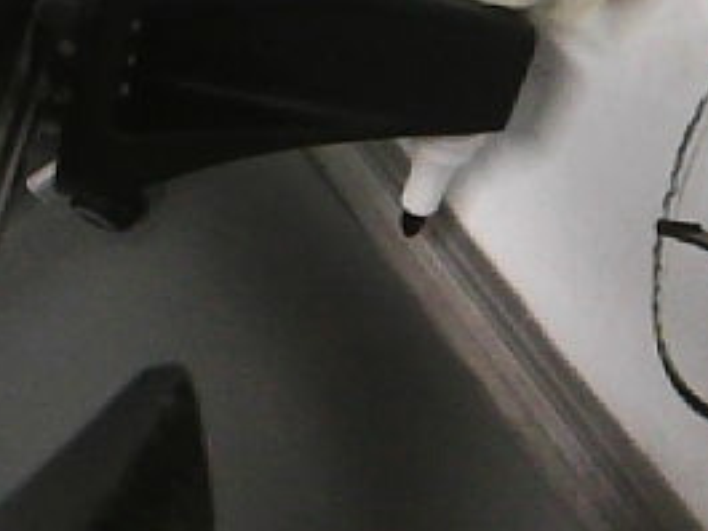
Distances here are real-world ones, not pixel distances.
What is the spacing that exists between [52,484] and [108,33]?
4.28 inches

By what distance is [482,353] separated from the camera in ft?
0.83

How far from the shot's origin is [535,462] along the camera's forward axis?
0.25 meters

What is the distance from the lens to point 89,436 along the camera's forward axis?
3.93 inches

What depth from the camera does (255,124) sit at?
21.1cm

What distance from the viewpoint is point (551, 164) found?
0.24 meters

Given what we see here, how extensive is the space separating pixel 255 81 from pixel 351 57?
0.051 feet

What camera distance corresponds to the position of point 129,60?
0.20 metres

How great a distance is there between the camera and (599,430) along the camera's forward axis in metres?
0.24

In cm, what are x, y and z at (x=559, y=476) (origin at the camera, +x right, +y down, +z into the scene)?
(3.7, 3.8, 24.0)

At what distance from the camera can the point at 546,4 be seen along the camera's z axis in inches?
9.23

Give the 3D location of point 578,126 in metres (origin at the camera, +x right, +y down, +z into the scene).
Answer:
(0.041, -0.025, 0.236)

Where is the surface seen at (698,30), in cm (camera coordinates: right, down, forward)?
(5.8, -3.9, 21.3)

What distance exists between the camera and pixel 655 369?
22.8 centimetres

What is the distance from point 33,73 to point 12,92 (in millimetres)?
12
